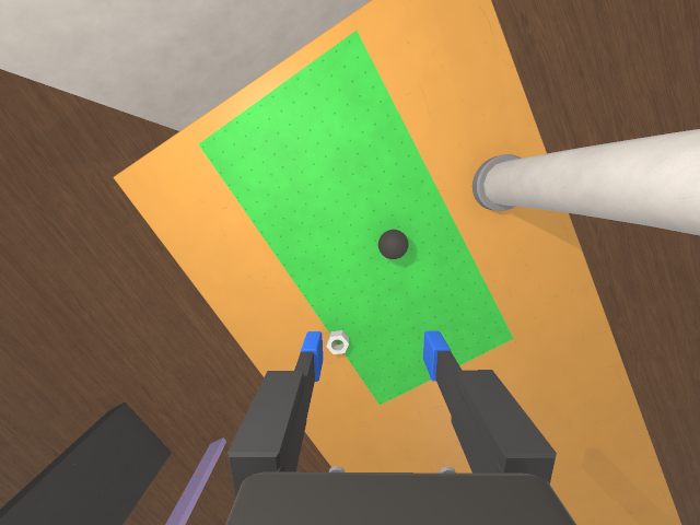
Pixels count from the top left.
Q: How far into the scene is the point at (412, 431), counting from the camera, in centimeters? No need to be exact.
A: 60 cm
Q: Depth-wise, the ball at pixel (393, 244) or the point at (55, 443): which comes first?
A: the ball at pixel (393, 244)
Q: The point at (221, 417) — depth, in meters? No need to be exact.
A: 1.52 m
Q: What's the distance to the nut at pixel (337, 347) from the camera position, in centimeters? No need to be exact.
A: 54 cm
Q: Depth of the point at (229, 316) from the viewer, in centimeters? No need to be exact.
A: 53 cm
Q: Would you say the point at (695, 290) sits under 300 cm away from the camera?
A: yes
